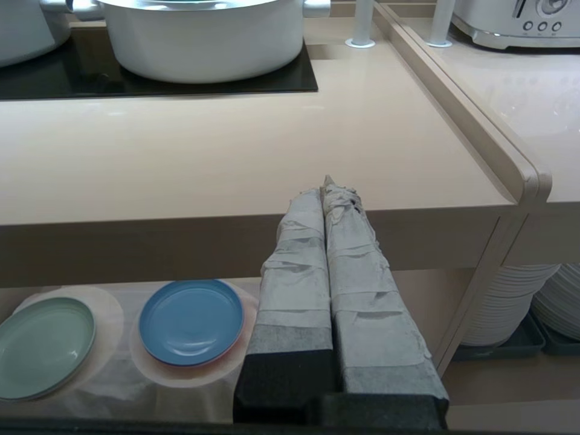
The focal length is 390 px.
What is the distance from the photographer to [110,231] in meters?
0.356

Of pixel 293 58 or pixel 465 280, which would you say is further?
pixel 293 58

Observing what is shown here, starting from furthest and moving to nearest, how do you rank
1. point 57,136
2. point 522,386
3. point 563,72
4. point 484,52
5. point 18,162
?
1. point 522,386
2. point 484,52
3. point 563,72
4. point 57,136
5. point 18,162

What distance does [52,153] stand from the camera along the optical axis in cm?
43.8

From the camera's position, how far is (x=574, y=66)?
648 millimetres

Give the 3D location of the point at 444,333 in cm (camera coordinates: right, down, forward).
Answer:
(22.2, 16.6, 55.2)

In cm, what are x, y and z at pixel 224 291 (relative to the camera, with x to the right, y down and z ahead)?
(-13.1, 14.8, 77.6)

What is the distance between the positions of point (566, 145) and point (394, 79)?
25.1 cm

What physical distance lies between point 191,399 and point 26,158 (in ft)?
1.481

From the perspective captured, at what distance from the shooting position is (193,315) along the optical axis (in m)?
0.746

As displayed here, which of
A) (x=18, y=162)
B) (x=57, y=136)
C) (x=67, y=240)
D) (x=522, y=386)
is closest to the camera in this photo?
(x=67, y=240)

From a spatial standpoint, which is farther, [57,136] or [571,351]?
[571,351]

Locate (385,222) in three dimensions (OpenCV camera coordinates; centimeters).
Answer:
(9.2, 0.5, 37.1)

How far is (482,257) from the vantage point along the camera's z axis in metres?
0.428

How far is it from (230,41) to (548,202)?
432 millimetres

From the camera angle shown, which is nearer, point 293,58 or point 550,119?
point 550,119

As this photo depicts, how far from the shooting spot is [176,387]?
0.652 meters

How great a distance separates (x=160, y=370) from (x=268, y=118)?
1.543 feet

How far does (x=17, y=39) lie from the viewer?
611 mm

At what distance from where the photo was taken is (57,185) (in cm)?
38.9

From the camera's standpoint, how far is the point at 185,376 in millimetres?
662

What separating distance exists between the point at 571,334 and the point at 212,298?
2.376 feet

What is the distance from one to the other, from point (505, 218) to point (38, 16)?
744 mm
